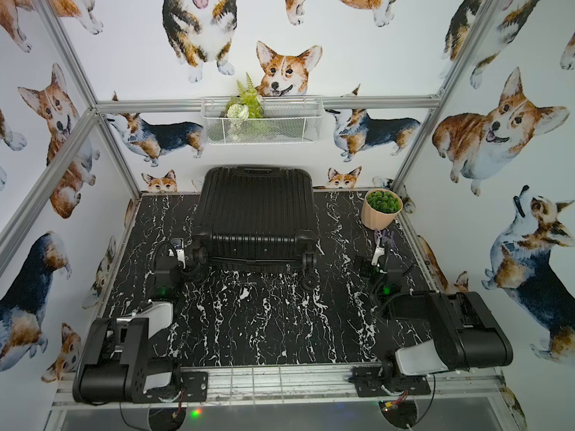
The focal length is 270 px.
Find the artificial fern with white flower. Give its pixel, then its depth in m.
(238, 112), 0.844 m
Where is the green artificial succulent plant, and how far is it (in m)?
(384, 201), 1.047 m
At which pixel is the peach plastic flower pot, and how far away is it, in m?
(374, 220), 1.039 m
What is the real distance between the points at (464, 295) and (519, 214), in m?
0.389
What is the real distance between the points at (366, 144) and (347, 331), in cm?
72.6
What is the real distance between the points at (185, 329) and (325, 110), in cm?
89.9
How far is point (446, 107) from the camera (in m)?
0.943
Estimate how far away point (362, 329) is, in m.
0.855
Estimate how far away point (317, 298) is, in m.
0.919
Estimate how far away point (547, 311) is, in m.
0.636
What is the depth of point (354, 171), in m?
1.223
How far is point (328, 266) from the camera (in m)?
0.999
